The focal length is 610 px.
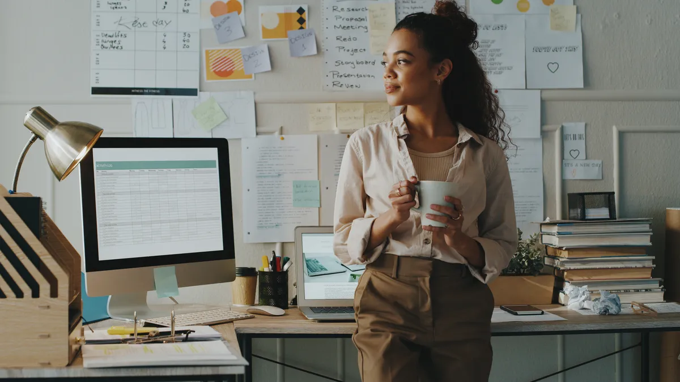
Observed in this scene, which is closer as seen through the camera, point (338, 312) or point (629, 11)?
point (338, 312)

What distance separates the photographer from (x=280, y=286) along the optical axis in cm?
209

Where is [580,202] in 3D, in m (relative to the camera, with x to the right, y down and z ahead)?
(0.87, 0.04, 2.21)

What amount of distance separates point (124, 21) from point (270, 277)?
108cm

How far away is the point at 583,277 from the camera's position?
83.8 inches

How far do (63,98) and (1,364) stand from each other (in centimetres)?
131

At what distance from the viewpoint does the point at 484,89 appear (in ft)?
5.44

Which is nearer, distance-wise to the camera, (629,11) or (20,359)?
(20,359)

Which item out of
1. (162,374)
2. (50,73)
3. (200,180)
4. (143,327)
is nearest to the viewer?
(162,374)

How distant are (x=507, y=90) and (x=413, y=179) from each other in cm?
122

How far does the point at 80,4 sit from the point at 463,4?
4.67ft

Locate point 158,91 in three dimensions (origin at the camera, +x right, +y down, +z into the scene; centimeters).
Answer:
(-66, -36, 222)

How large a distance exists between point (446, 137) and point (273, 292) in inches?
34.1

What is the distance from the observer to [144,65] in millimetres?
2227

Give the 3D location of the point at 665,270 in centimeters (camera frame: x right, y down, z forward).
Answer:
(125, 30, 233)

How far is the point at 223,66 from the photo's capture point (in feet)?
7.40

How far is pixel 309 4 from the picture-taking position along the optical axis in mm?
2287

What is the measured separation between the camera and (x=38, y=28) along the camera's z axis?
2.22 meters

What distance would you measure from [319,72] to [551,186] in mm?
993

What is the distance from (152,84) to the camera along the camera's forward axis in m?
2.22

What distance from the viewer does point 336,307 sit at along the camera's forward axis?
6.61 ft

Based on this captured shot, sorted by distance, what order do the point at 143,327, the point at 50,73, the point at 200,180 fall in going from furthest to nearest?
the point at 50,73 > the point at 200,180 > the point at 143,327

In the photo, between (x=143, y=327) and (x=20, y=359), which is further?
(x=143, y=327)
